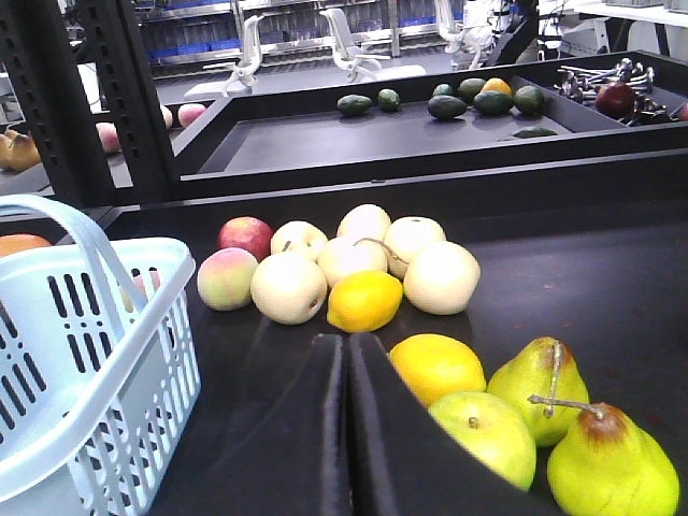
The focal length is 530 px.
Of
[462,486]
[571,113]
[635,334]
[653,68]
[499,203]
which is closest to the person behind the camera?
[462,486]

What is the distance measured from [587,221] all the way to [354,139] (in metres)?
0.643

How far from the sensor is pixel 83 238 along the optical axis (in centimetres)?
32.5

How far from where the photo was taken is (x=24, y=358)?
516 mm

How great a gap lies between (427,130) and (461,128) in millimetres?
80

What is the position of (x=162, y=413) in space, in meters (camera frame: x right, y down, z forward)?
(-0.141, 0.137, 0.427)

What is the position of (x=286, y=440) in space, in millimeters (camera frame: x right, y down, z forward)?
(-8, 28, 75)

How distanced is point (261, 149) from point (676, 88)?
1025mm

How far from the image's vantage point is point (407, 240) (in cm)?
64.4

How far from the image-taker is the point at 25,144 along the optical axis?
1347mm

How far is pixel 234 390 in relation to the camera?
529 mm

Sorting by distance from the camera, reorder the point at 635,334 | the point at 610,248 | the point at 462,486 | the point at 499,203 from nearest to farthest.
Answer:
the point at 462,486
the point at 635,334
the point at 610,248
the point at 499,203

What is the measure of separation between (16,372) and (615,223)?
0.743 metres

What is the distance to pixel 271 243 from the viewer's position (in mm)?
699

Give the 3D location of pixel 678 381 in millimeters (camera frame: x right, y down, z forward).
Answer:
(294, 122, 467)

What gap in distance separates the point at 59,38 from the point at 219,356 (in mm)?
568

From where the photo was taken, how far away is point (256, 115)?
157.6 centimetres

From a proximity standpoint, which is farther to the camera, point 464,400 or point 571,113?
point 571,113

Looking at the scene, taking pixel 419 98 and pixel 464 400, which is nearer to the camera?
pixel 464 400

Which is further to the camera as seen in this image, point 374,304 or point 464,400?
point 374,304

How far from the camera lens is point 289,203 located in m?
0.811

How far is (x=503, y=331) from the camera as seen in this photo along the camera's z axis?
0.558 metres

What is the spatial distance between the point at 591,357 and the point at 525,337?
6.4 cm
